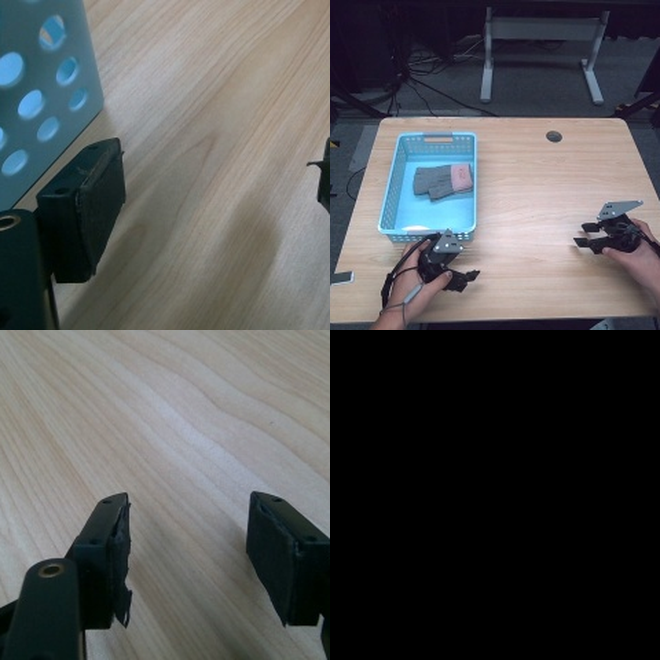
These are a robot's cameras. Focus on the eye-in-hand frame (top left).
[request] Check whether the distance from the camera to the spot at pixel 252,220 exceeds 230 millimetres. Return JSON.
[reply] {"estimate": false}
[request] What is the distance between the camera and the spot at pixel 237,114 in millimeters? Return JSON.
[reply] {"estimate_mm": 132}
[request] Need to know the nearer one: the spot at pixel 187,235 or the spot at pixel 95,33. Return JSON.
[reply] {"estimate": "spot at pixel 187,235"}
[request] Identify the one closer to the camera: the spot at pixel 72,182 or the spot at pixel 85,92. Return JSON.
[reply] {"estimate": "spot at pixel 72,182"}
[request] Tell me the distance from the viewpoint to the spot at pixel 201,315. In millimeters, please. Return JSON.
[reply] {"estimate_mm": 101}
